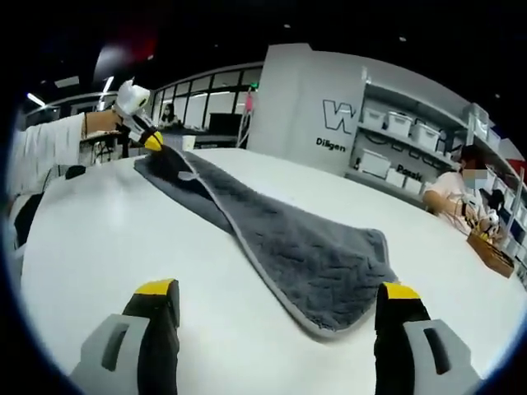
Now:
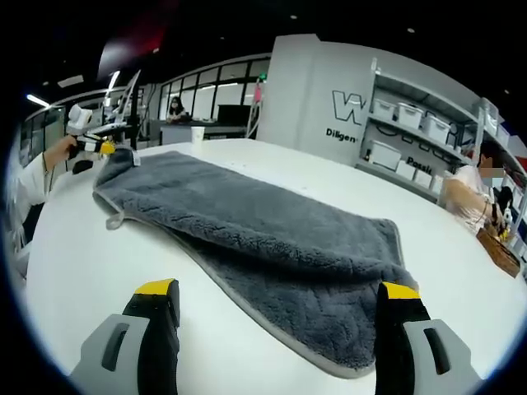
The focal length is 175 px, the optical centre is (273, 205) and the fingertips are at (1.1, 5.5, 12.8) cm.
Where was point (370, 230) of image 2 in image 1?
[357, 239]
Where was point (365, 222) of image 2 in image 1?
[352, 232]
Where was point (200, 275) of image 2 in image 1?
[198, 275]
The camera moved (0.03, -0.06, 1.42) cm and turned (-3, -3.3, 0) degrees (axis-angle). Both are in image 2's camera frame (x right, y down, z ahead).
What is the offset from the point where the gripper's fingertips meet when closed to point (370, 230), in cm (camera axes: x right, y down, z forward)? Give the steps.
In image 1: (357, 239)
Lens distortion: too large to triangulate
Depth ≈ 28.3 cm
Right of the camera ≈ 17.7 cm
Down from the camera ≈ 4.6 cm
From the fingertips = (right, down, depth) - fingertips = (17.7, 4.6, 28.3) - (1.1, 5.5, 12.8) = (16.6, -0.9, 15.5) cm
Between the fingers? no
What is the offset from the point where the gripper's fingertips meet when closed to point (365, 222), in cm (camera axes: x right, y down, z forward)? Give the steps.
In image 1: (352, 232)
Lens distortion: small
Corrected for the turn = (352, 232) rotated by (3, 3.3, 0) degrees = (364, 223)
Disparity in x = 364 - 365 = -1 px, too small to triangulate
Depth ≈ 30.4 cm
Right of the camera ≈ 17.8 cm
Down from the camera ≈ 3.4 cm
From the fingertips = (right, down, depth) - fingertips = (17.8, 3.4, 30.4) - (1.1, 5.5, 12.8) = (16.7, -2.1, 17.6) cm
Between the fingers? no
